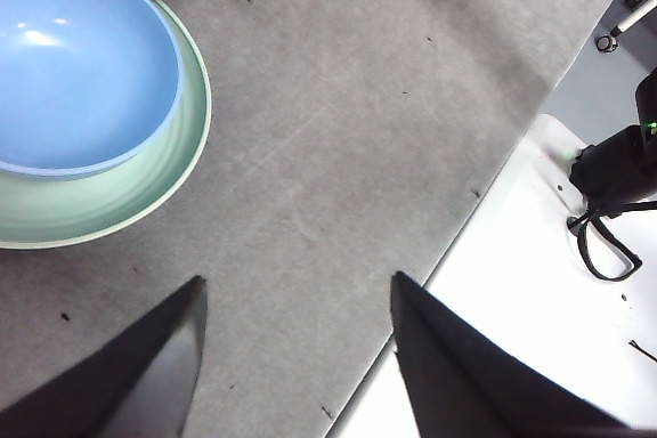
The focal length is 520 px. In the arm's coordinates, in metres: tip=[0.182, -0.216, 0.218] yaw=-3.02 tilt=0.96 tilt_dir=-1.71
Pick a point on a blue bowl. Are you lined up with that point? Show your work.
Blue bowl: pixel (42, 62)
Spot straight below the gripper: (180, 403)
Gap right in the image ≈ -0.104 m
Gap up in the image ≈ 0.168 m
Image right, in the arm's axes = (cos(yaw), sin(yaw)) = (cos(-3.02), sin(-3.02)) = (-0.993, -0.121)
Image up, in the arm's axes = (-sin(yaw), cos(yaw)) = (0.121, -0.993)
Move = gap right · image right + gap up · image up = -0.104 · (-0.993, -0.121) + 0.168 · (0.121, -0.993) = (0.124, -0.154) m
New position = tip + move = (0.182, -0.216) + (0.124, -0.154) = (0.306, -0.370) m
Distance to move = √(0.124² + (-0.154)²) = 0.198 m
Lined up (within 0.02 m)? 0.198 ≥ 0.02, so no
